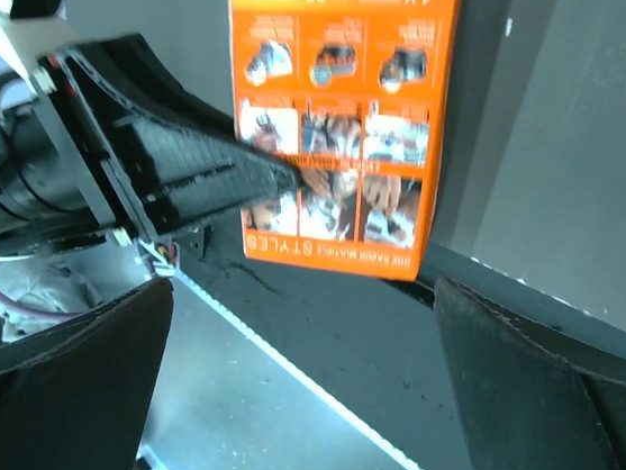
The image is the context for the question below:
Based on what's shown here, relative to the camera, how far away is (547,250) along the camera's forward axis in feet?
0.713

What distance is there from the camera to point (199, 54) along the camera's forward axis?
370 mm

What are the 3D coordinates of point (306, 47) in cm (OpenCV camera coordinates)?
(-0.3, -8.5, 19.9)

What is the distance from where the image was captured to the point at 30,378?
73 mm

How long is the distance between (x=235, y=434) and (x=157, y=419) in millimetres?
200

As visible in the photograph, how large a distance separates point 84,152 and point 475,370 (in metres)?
0.191

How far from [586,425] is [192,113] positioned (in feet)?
0.723

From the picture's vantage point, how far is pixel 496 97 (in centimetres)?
21.6

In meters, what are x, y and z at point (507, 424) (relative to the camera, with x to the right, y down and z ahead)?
(0.043, 0.042, 0.097)

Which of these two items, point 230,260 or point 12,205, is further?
point 230,260

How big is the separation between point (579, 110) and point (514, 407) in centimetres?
15.6

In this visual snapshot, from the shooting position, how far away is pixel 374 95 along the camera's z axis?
0.202 m

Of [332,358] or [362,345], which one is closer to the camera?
[362,345]

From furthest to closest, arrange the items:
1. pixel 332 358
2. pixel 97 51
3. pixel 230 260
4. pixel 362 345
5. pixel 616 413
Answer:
1. pixel 230 260
2. pixel 332 358
3. pixel 362 345
4. pixel 97 51
5. pixel 616 413

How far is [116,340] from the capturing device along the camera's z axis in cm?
10.6

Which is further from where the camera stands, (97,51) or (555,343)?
(97,51)

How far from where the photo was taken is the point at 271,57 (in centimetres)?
20.3

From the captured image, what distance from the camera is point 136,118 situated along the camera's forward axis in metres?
0.207

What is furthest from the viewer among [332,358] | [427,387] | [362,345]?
[332,358]

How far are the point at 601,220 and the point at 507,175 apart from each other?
4.7 centimetres

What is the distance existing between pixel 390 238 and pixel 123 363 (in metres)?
0.153

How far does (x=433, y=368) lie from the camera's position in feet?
0.904

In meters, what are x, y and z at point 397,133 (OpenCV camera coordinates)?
(0.040, -0.048, 0.207)
